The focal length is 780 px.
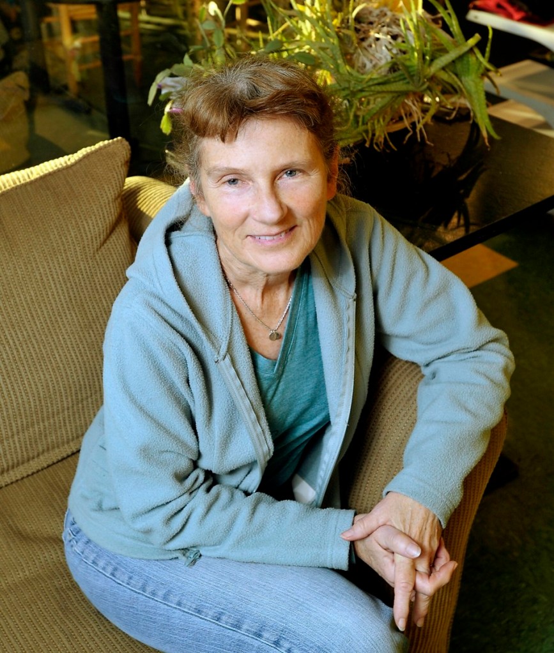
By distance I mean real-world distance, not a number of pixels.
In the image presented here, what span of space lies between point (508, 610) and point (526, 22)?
7.53 feet

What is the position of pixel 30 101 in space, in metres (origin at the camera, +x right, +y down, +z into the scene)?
(-0.85, -0.77, 2.70)

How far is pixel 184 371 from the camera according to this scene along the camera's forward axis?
1104 mm

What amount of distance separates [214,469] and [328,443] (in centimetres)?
19

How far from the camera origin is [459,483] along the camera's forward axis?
120 centimetres

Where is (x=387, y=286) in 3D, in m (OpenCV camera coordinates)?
(0.18, -0.07, 1.29)

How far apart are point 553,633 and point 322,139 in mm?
1192

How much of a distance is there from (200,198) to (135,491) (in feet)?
1.42

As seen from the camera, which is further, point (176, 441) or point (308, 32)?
point (308, 32)

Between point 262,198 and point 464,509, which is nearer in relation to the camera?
point 262,198

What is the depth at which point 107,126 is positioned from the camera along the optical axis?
9.21 feet

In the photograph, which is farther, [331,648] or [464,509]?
[464,509]

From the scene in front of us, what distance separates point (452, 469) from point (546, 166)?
1.12m

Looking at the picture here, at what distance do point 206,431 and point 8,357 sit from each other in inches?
17.1

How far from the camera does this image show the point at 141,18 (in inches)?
120

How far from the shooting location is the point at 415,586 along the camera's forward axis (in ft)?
3.76

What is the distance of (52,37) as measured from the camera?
2.76 m

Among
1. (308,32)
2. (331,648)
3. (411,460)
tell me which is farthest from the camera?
(308,32)

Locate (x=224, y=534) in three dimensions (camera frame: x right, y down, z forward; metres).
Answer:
(-0.07, 0.30, 1.12)

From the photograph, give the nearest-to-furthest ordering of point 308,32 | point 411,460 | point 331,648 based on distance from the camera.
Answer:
1. point 331,648
2. point 411,460
3. point 308,32

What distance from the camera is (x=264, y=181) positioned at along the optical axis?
1.03 meters

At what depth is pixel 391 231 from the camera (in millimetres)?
1306

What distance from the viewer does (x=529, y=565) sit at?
71.4 inches
